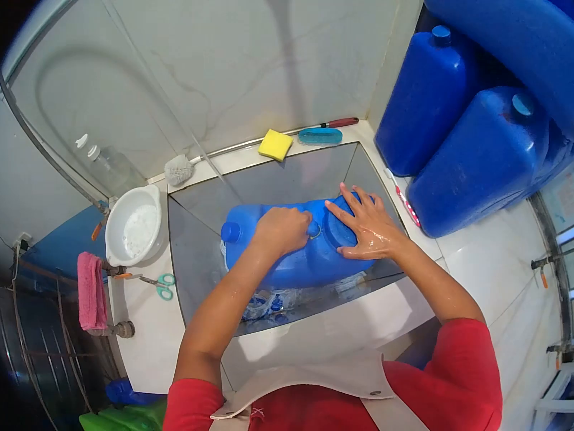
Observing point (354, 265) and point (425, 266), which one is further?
point (354, 265)

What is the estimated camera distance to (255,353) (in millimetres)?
415

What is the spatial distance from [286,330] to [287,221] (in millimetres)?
244

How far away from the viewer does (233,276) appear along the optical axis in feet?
1.098

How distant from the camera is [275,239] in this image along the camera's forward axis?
35.9 cm

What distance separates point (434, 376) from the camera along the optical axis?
166 millimetres

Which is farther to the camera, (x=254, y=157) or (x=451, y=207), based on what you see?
(x=254, y=157)

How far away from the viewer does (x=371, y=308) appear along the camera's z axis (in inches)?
17.00

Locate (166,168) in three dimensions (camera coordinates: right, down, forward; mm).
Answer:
(-330, -125, 529)

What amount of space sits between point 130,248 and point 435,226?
79.5 cm

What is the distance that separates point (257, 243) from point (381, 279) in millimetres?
661

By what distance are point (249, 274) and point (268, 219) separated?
0.098 metres

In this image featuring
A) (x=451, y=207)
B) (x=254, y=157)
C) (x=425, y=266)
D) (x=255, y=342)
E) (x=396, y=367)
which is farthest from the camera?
(x=254, y=157)

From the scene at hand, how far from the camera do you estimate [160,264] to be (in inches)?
19.57

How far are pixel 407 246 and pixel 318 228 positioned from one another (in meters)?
0.172

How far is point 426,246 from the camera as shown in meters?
0.480

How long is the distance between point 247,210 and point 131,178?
0.402m

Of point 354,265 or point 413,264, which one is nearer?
point 413,264

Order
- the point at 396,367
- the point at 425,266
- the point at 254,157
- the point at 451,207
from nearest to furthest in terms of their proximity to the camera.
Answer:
the point at 396,367 < the point at 425,266 < the point at 451,207 < the point at 254,157

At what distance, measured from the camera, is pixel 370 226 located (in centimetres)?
36.8

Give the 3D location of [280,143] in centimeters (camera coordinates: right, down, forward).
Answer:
(-2.1, -19.4, 57.6)

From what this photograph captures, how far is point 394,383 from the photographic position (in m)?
0.188

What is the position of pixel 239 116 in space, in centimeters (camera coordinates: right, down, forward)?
(-12.9, -25.5, 52.7)
